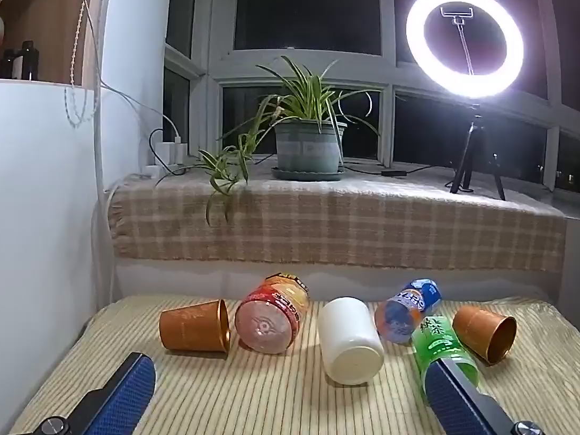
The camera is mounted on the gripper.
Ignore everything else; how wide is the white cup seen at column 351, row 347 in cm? About 6.6 centimeters.
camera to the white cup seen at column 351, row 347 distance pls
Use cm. Maybe 33.0 centimeters.
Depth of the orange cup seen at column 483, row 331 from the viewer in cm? Somewhere near 36.9 centimeters.
